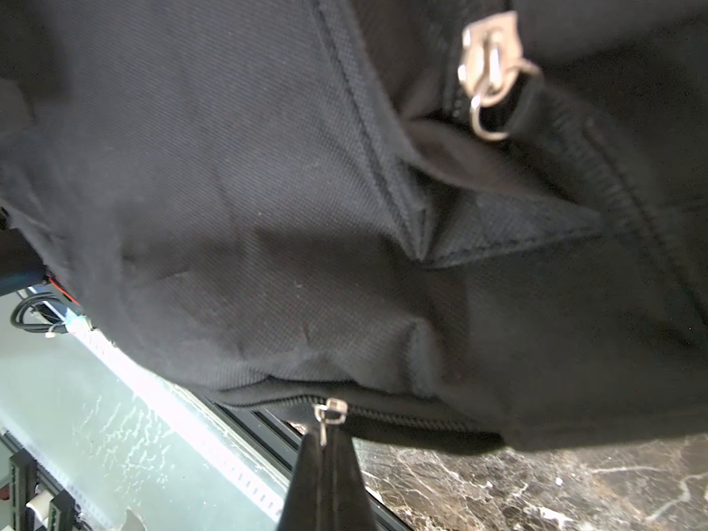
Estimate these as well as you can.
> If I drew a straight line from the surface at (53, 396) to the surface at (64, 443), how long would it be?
About 9.1 cm
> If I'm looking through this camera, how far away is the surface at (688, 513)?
About 22.0 cm
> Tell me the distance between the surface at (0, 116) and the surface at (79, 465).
About 63.5 cm
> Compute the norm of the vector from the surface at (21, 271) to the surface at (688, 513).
About 59.9 cm
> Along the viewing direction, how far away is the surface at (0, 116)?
About 9.2 cm
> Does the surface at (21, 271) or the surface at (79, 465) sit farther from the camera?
The surface at (79, 465)
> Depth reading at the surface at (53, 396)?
About 45.4 cm
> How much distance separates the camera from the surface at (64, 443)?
About 48.6 cm
